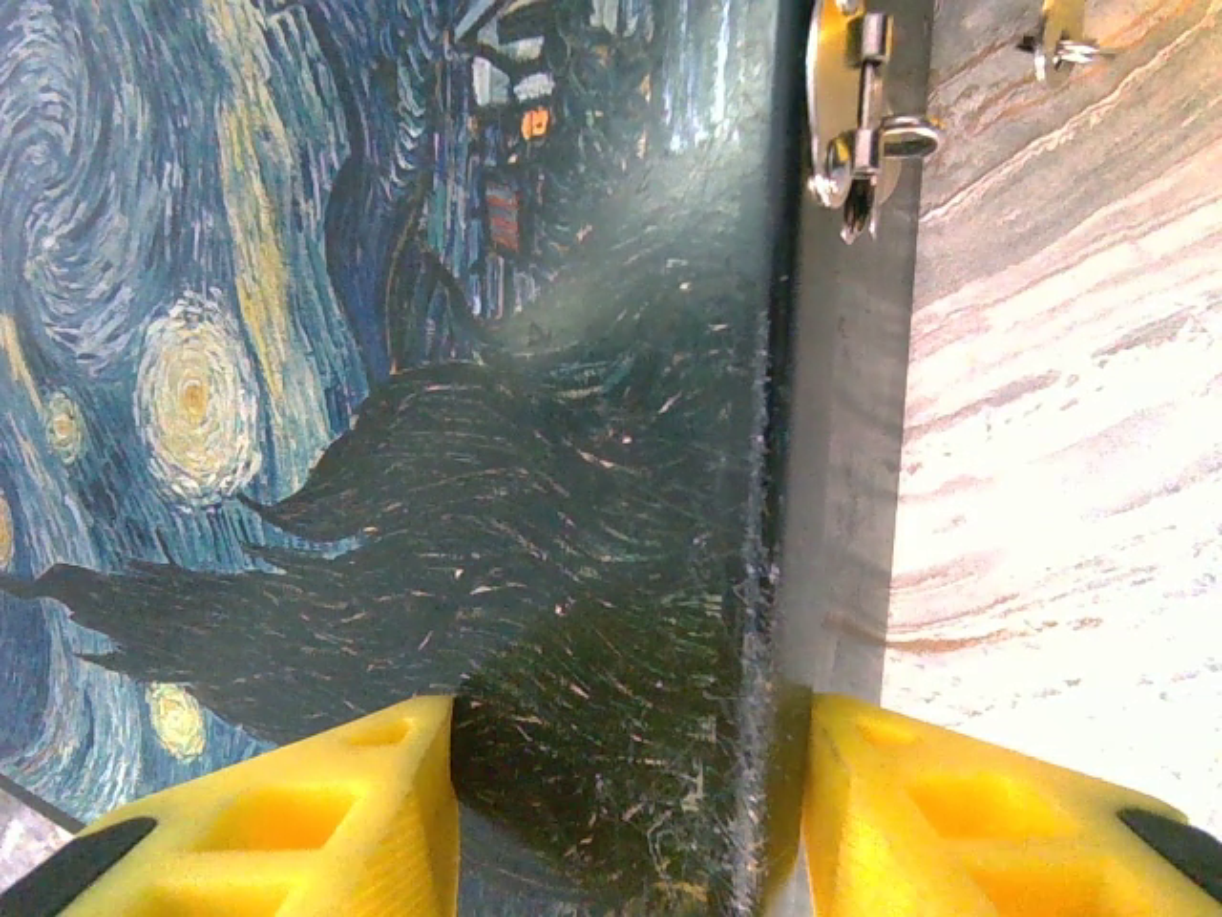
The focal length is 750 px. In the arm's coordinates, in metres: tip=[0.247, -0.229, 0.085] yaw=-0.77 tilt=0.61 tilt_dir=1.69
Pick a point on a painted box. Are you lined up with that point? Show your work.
Painted box: pixel (289, 383)
Going straight down, the gripper lands at: (630, 741)
Gap right in the image ≈ -0.044 m
Gap up in the image ≈ 0.045 m
Image right, in the arm's axes = (cos(yaw), sin(yaw)) = (cos(-0.77), sin(-0.77)) = (0.718, -0.696)
Image up, in the arm's axes = (-sin(yaw), cos(yaw)) = (0.696, 0.718)
Move = gap right × image right + gap up × image up = -0.044 × (0.718, -0.696) + 0.045 × (0.696, 0.718) = (0.000, 0.063) m
Target = tip + move = (0.247, -0.229) + (0.000, 0.063) = (0.247, -0.166) m
Distance to move = √(0.000² + 0.063²) = 0.063 m
Lined up (within 0.02 m)? 0.063 ≥ 0.02, so no
